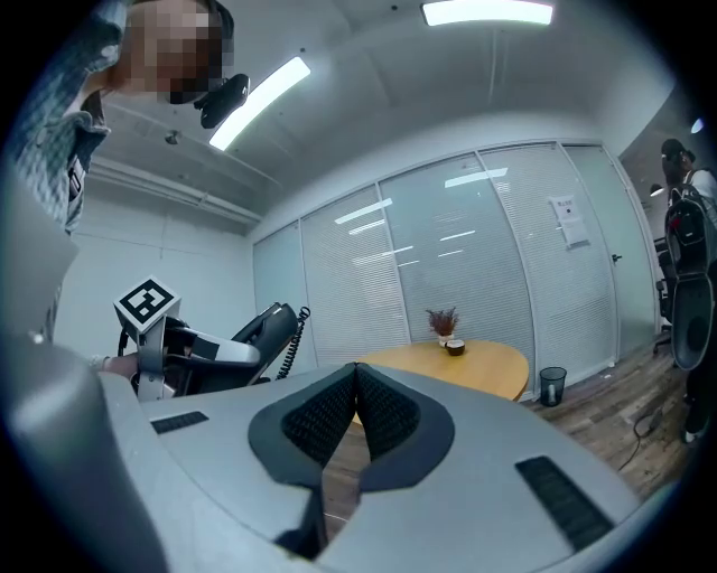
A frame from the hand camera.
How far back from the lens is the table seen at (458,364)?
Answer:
0.68 metres.
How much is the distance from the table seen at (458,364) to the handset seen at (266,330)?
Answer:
roughly 0.81 metres
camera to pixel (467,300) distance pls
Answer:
It's roughly 1.21 metres from the lens.
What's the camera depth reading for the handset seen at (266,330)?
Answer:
The handset seen at (266,330) sits about 0.21 metres away.
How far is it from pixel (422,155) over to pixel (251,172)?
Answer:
Roughly 2.56 metres in a straight line.
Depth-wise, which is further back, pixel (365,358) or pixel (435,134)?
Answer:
Looks like pixel (435,134).
